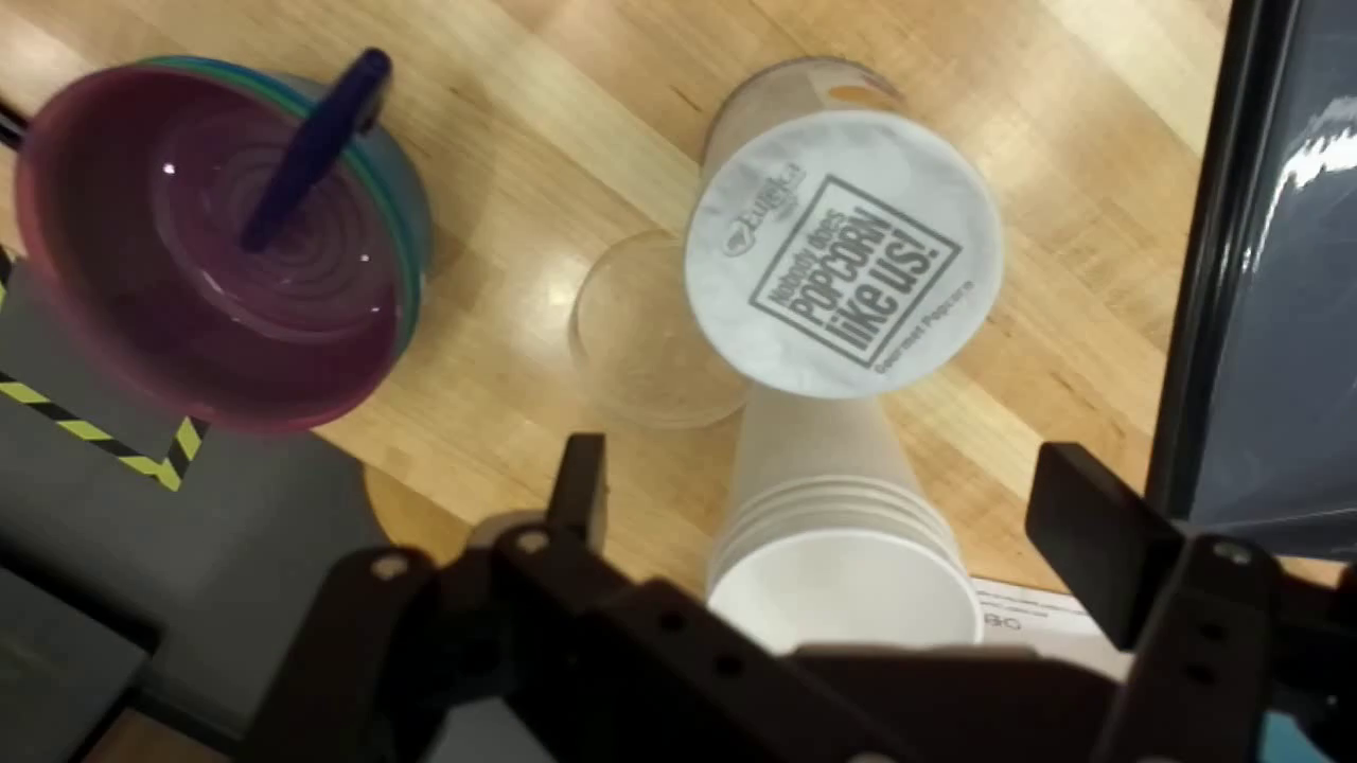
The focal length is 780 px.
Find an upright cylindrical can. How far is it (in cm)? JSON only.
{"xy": [844, 253], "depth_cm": 18.9}
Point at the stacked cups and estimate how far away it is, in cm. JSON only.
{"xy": [844, 593], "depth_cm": 21.7}
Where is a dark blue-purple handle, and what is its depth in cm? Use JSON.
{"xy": [318, 147], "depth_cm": 19.5}
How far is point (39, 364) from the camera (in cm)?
165.1
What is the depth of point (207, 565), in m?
1.839
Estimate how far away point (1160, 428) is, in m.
0.304
